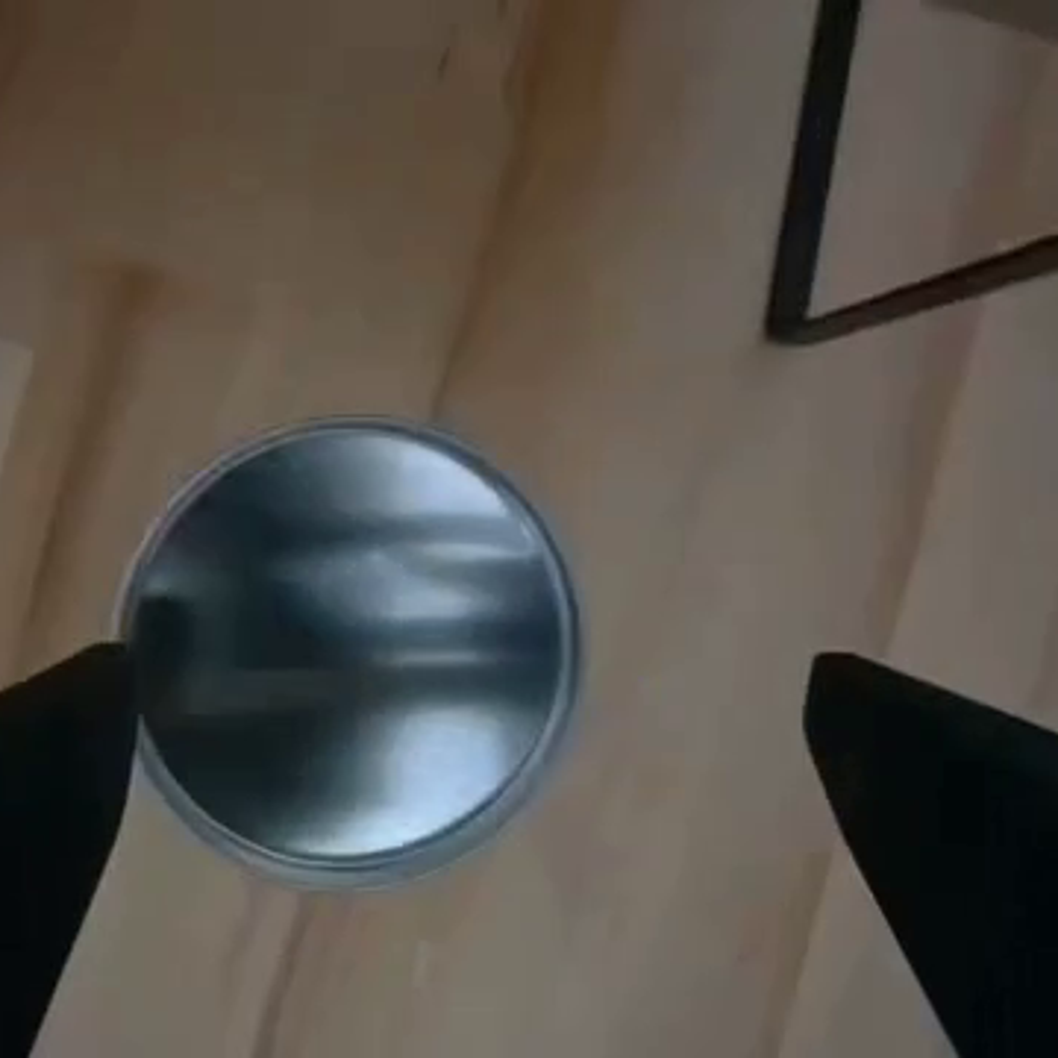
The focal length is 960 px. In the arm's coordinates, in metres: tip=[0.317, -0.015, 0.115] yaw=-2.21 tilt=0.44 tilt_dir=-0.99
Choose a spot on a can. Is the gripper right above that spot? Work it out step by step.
Can: pixel (354, 648)
Spot straight below the gripper: (373, 647)
Gap right in the picture ~ -0.014 m
Gap up in the picture ~ 0.005 m
Picture right, in the arm's axes = (cos(yaw), sin(yaw)) = (cos(-2.21), sin(-2.21)) = (-0.597, -0.803)
Picture up, in the arm's axes = (-sin(yaw), cos(yaw)) = (0.803, -0.597)
Move = gap right * picture right + gap up * picture up = -0.014 * (-0.597, -0.803) + 0.005 * (0.803, -0.597) = (0.012, 0.008) m
New position = tip + move = (0.317, -0.015) + (0.012, 0.008) = (0.329, -0.007) m
Distance to move = sqrt(0.012**2 + 0.008**2) = 0.014 m
Lined up (within 0.02 m)? 0.014 < 0.02, so yes
